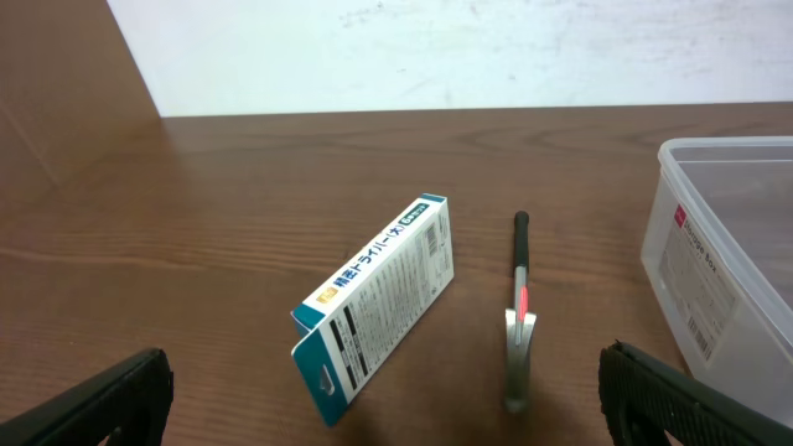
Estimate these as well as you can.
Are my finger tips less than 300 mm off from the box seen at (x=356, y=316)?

yes

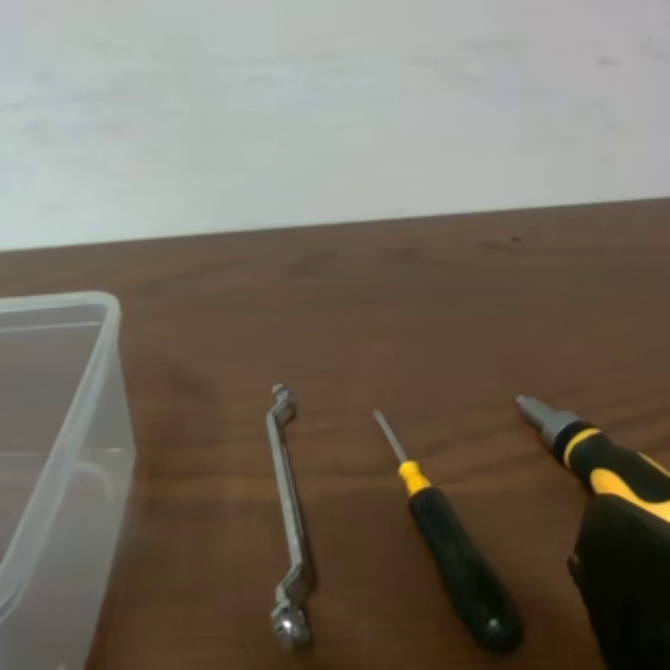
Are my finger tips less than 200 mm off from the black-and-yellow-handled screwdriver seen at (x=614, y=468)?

no

